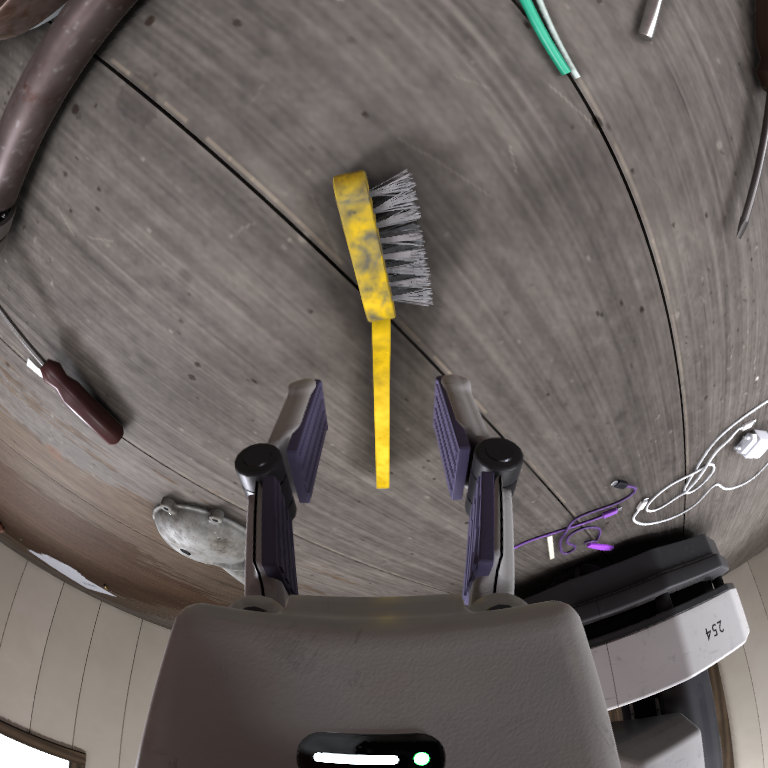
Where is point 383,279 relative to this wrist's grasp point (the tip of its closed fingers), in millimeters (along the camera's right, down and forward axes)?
(2, -61, 20)

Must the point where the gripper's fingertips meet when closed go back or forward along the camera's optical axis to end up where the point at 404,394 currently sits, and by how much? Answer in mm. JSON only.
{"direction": "forward", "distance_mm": 95}

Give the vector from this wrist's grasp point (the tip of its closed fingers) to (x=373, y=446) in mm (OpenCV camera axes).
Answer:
(-6, 32, 129)

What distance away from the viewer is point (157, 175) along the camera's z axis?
0.134 meters

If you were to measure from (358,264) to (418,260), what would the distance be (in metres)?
0.027

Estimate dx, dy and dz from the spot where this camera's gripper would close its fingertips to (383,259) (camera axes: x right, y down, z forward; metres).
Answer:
(0.002, -0.069, 0.017)

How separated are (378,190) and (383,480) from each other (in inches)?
7.40

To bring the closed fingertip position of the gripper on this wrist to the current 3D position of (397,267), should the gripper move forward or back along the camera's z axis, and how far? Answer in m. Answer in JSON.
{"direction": "forward", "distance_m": 0.022}

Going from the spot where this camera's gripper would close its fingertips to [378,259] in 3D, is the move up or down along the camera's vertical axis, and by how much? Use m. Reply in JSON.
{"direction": "up", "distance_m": 0.068}

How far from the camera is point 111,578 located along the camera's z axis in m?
0.652

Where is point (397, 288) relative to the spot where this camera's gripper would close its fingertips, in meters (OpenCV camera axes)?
(0.009, -0.062, 0.041)

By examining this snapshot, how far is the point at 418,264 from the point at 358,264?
28mm

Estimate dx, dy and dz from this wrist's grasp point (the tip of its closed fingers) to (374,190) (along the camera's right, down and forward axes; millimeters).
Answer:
(-2, -94, -2)

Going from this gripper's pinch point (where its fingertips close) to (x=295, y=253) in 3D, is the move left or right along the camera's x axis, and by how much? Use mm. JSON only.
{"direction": "left", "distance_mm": 42}

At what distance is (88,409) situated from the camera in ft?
0.705

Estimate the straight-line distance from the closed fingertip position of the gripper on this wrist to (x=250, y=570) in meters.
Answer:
0.074

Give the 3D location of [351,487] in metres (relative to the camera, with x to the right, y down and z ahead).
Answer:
(-0.028, 0.089, 0.301)

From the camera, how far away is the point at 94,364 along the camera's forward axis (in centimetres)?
20.9

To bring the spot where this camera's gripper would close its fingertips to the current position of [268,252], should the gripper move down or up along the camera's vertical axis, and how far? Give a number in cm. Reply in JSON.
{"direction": "up", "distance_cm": 8.1}

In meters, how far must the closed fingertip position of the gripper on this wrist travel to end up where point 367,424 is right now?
0.115
